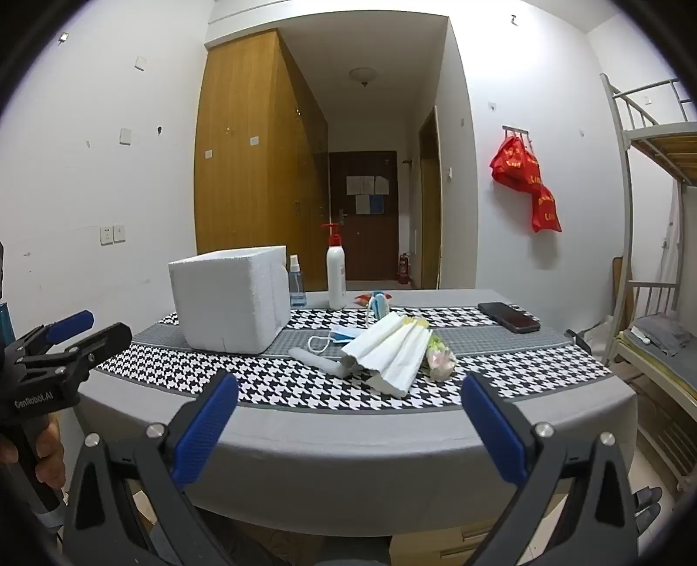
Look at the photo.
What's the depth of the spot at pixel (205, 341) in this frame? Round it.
0.42 meters
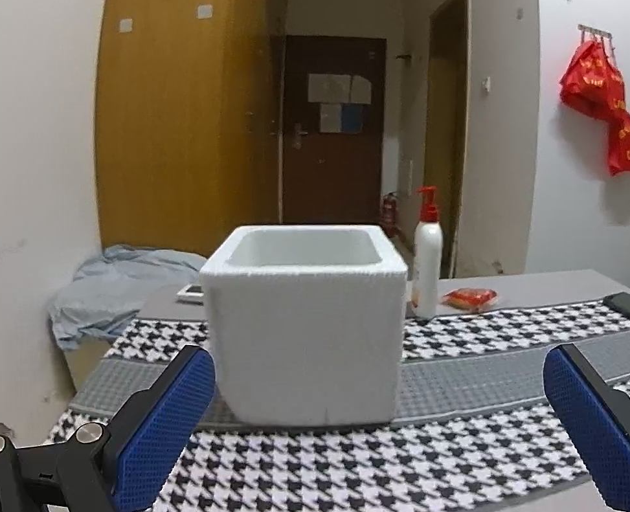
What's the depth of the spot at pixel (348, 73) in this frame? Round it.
3.76 meters
